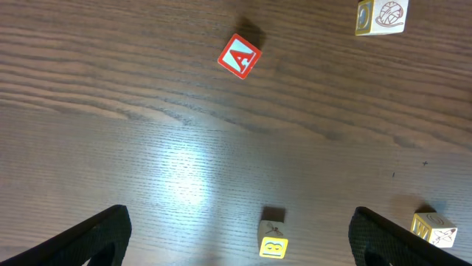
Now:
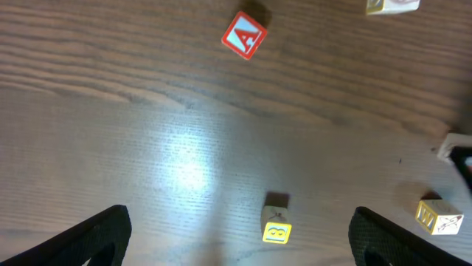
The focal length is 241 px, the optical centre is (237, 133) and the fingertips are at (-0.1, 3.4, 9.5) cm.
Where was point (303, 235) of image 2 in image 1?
[300, 249]
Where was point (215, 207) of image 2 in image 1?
[212, 222]
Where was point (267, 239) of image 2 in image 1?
[264, 254]
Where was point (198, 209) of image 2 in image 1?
[195, 224]
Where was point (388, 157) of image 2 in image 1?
[381, 171]
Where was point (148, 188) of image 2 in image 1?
[145, 204]
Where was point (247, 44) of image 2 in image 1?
[242, 64]
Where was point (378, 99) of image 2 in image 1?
[370, 115]
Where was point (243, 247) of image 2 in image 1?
[240, 262]
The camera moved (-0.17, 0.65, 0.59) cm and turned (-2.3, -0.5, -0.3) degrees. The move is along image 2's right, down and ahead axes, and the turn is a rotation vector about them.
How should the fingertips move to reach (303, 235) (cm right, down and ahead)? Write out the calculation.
In image 1: (300, 249)
Lens distortion: small
Corrected for the turn = (300, 249) rotated by (2.3, 0.5, 0.3) degrees = (301, 238)
Disparity in y = 238 - 235 = 3 px, too small to triangulate
Depth ~ 32.1 cm
Right of the camera = (x - centre x) * depth / focal length = (303 - 237) * 32.1 / 241 = 8.8 cm
Down from the camera = (y - centre y) * depth / focal length = (235 - 133) * 32.1 / 241 = 13.6 cm
From the fingertips = (right, down, depth) - fingertips = (8.8, 13.6, 32.1) - (-0.1, 3.4, 9.5) = (8.9, 10.2, 22.6) cm
Between the fingers? no
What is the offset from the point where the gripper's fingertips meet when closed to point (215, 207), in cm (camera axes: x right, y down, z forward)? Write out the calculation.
In image 1: (212, 222)
Lens distortion: small
Corrected for the turn = (212, 222) rotated by (2.3, 0.5, 0.3) degrees = (214, 211)
Disparity in y = 211 - 207 = 4 px, too small to triangulate
Depth ~ 30.4 cm
Right of the camera ~ -2.8 cm
Down from the camera ~ 9.5 cm
From the fingertips = (right, down, depth) - fingertips = (-2.8, 9.5, 30.4) - (-0.1, 3.4, 9.5) = (-2.7, 6.1, 20.9) cm
Between the fingers? no
